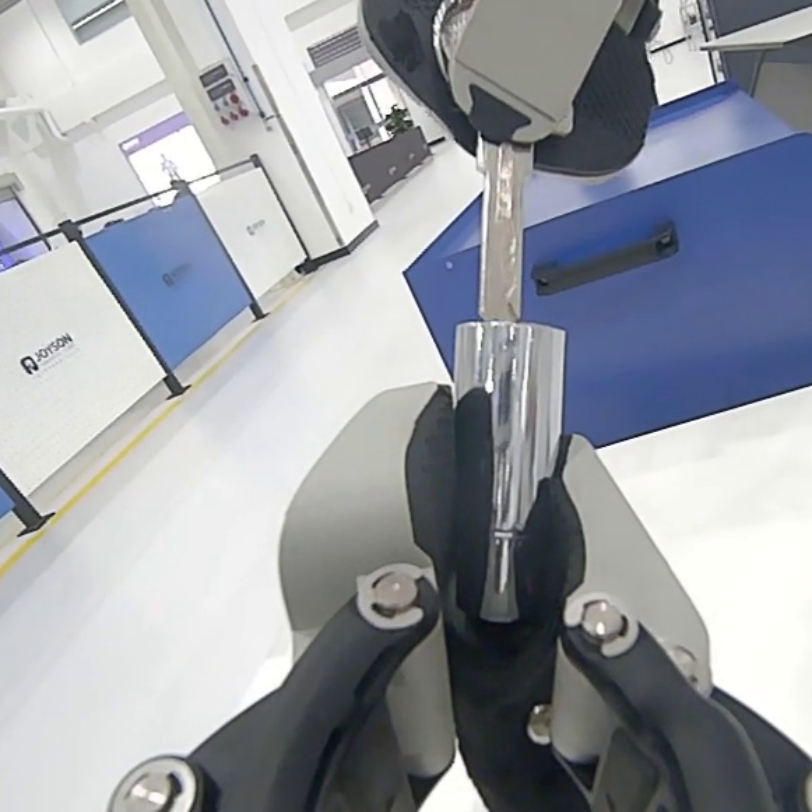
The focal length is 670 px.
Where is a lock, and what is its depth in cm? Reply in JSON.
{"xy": [505, 432], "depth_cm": 11.6}
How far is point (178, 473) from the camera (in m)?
3.030
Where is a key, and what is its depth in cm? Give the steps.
Position in the image: (499, 231)
Edges: (502, 320), (506, 144)
Size in the image = √((506 - 502)² + (320 - 144)²) = 176 px
Real size ≈ 3.1 cm
Depth = focal length · real size / size in the image = 670 · 3.1 / 176 = 11.8 cm
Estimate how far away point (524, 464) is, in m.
0.116
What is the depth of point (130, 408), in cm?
407.6
